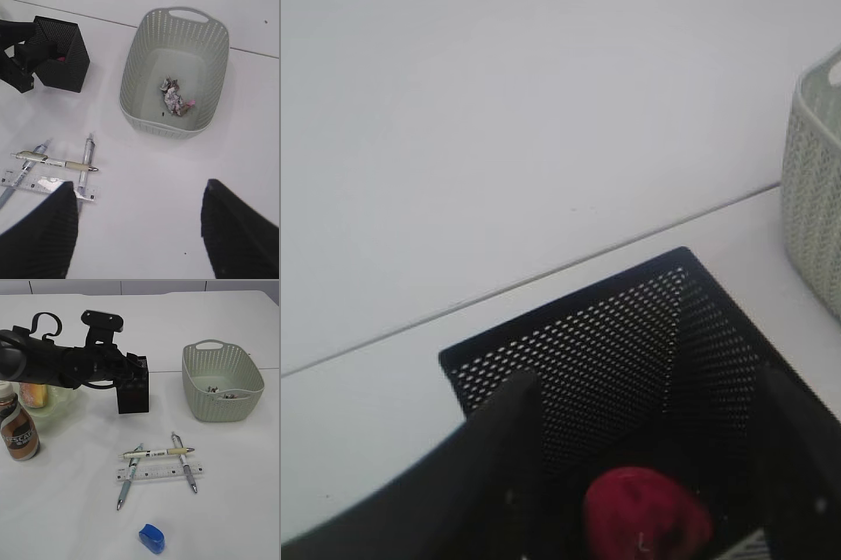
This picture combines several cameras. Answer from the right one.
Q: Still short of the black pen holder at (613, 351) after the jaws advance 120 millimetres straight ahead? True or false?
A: false
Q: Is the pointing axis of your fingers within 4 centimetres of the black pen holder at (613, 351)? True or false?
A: true
